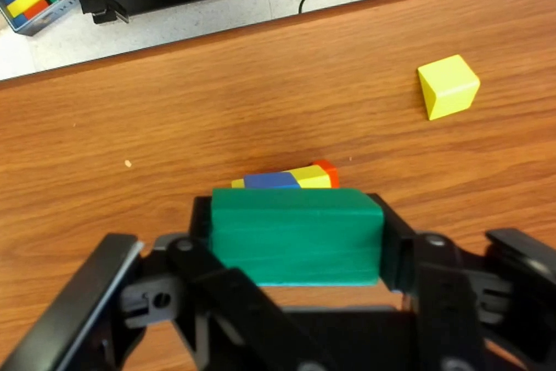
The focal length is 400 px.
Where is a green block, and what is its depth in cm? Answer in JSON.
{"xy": [298, 235], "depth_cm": 14.6}
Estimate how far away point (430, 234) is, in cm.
12.9
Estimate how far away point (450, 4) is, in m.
0.28
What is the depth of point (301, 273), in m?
0.15
